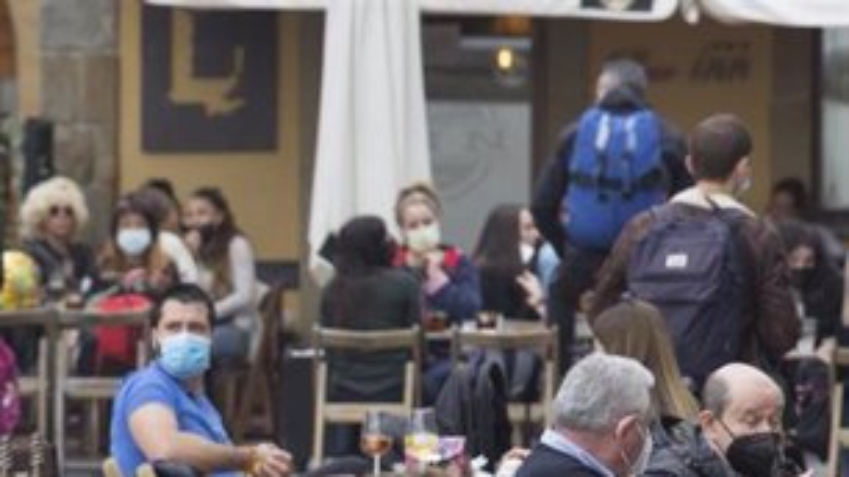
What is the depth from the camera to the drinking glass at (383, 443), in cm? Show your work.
Opposite edges: (380, 410), (380, 473)
Physical size across the line of sight ≈ 18.5 cm
Apparent size = 473 - 410 = 63 px
Focal length ≈ 7910 px
Depth = focal length × physical size / apparent size = 7910 × 18.5 / 63 = 2322.8 cm
